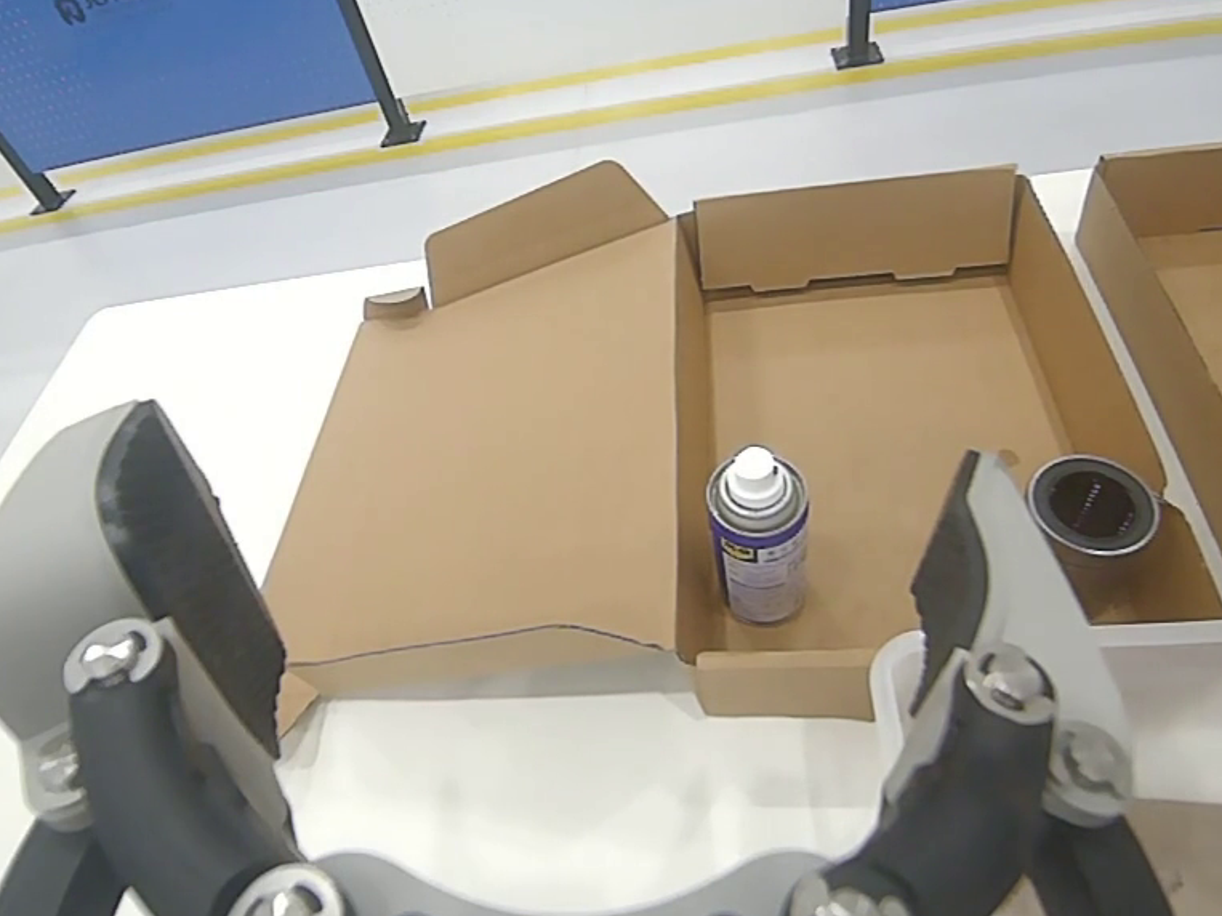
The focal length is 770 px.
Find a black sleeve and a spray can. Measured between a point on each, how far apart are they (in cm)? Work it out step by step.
Black sleeve: at (1096, 510), depth: about 33.0 cm
Spray can: at (756, 535), depth: about 32.5 cm
Difference in the image plane: about 15.2 cm
Depth difference = 33.0 - 32.5 = 0.5 cm
Total distance = sqrt(difference in the image plane^2 + depth difference^2) = sqrt(15.2^2 + 0.5^2) = 15.2 cm
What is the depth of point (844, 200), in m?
0.494
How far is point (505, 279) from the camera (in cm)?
57.0
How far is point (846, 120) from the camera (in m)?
2.036
